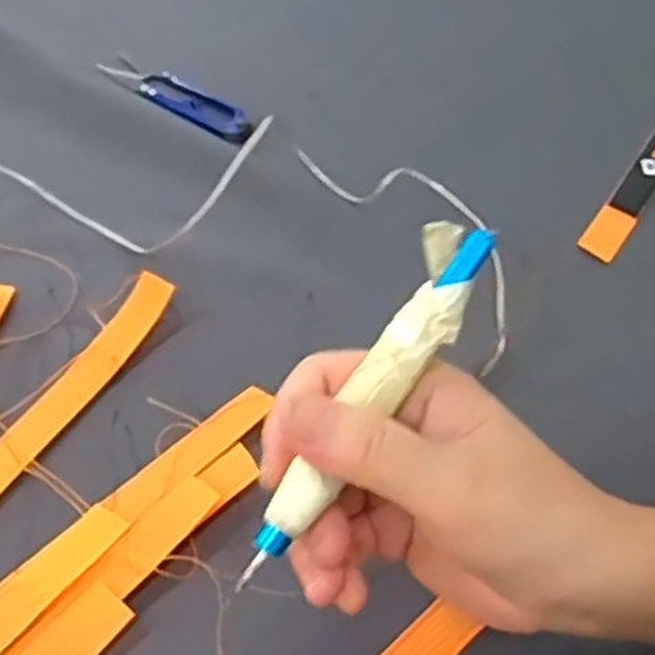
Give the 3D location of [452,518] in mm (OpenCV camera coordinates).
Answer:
(37, 56, 236)

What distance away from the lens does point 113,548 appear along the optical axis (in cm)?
33.1

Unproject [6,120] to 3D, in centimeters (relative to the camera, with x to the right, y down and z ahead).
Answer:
(-19.1, -12.2, 51.2)

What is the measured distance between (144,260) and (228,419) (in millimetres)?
113

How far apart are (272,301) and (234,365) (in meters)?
0.042

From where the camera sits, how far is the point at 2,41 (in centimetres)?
55.4

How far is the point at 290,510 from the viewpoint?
0.807ft

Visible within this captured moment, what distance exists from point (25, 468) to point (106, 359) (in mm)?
64

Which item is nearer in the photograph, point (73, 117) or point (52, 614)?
point (52, 614)

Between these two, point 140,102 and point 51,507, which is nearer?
point 51,507

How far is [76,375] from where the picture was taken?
0.390 metres

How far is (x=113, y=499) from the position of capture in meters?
0.350

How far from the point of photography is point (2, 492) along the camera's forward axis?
1.167 ft

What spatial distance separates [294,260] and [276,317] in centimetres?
3.9

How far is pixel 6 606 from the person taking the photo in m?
0.319

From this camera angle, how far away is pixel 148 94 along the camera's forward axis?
1.703 ft

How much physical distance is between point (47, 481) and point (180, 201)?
17.1cm

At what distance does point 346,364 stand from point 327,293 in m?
0.165

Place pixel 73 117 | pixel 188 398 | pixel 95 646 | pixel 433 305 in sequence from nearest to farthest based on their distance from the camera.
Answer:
pixel 433 305, pixel 95 646, pixel 188 398, pixel 73 117

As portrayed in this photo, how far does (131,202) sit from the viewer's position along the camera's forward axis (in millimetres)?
462

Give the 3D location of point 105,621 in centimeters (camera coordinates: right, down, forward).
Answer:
(-8.7, 11.4, 31.6)

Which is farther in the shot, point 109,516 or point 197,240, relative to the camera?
point 197,240

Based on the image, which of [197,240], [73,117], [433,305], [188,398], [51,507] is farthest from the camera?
[73,117]
